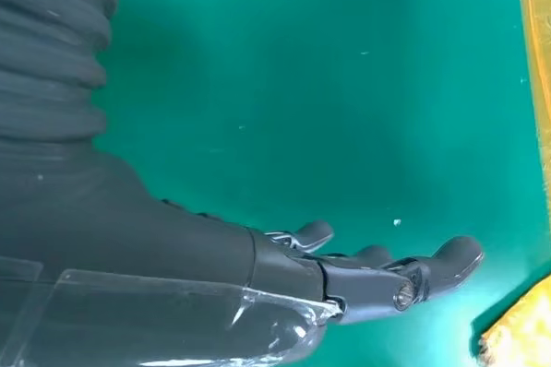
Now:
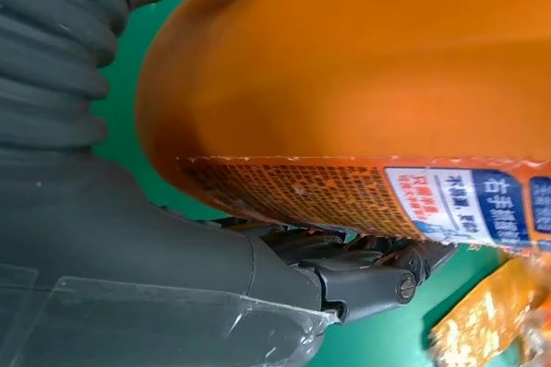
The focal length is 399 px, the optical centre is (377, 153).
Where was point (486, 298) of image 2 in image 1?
[542, 303]
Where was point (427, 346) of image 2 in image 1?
[478, 352]
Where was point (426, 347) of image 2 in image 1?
[477, 353]
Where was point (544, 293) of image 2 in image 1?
out of view
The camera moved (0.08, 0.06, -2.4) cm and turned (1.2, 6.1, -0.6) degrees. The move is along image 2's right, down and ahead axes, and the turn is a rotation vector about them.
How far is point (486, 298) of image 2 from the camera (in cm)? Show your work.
Same point in image 1: (542, 303)
Lens distortion: small
Corrected for the turn = (542, 303) rotated by (-1.2, -6.1, 0.6) degrees = (494, 308)
Disparity in y = 308 - 298 = 10 px
Pixels from centre = 308 - 153 = 155 px
Depth = (focal length * move down - pixels from centre * move ahead) / disparity = (399 * 0.06 - 155 * (-2.4)) / 10 = (23.94 - (-372)) / 10 = 395.94 / 10 = 39.6 cm
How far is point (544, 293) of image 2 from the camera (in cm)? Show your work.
Same point in image 1: out of view, so can't triangulate
Depth: about 43.6 cm
